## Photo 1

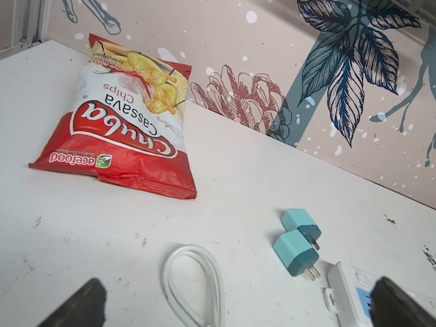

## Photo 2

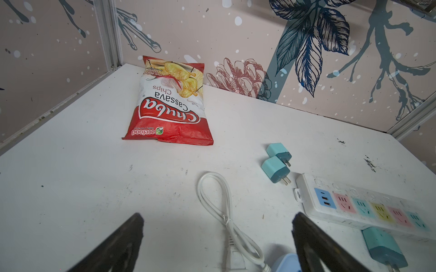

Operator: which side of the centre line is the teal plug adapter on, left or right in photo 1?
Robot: Right
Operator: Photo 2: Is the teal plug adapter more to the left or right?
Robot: Right
